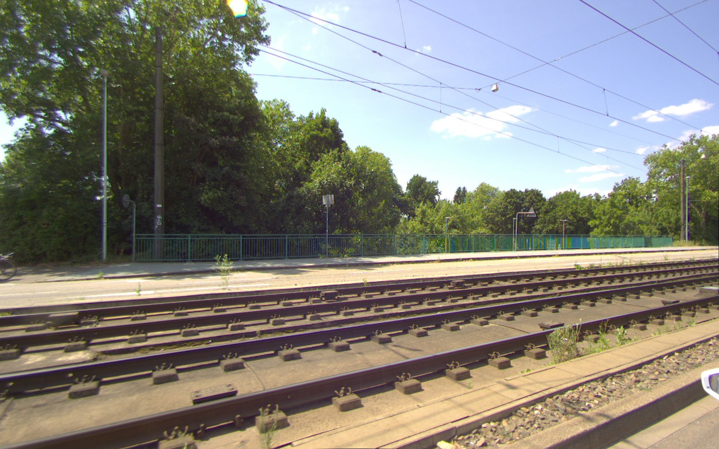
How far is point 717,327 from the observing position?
4986mm

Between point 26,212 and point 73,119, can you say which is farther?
point 73,119

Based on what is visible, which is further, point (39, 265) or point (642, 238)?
point (642, 238)

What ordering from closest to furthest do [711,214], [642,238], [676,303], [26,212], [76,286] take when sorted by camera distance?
[676,303]
[76,286]
[26,212]
[642,238]
[711,214]

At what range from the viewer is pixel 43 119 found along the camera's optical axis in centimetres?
1950

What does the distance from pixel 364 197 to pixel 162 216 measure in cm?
1169

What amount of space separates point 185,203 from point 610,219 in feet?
151

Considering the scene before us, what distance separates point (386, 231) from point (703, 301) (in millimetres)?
18722

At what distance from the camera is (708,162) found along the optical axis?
49834 mm

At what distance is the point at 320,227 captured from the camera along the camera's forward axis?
23.2 m

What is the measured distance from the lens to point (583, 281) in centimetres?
1092

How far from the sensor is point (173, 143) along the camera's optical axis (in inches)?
805

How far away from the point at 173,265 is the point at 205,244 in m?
4.20

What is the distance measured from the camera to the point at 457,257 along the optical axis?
71.5 ft

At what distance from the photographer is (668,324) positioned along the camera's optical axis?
5.37 meters

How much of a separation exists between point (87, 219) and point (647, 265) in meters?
26.5

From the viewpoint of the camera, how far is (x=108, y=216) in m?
19.2

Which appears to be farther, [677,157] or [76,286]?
[677,157]

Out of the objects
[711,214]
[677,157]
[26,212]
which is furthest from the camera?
[711,214]

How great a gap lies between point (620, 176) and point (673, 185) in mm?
20833

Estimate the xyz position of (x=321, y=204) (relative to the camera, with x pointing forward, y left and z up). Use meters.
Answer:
(23.10, 2.57, 1.36)

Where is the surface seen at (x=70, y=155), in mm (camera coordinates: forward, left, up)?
(21642, 17115, 4080)

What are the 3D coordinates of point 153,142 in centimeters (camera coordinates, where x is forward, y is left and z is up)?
(2155, 1219, 476)
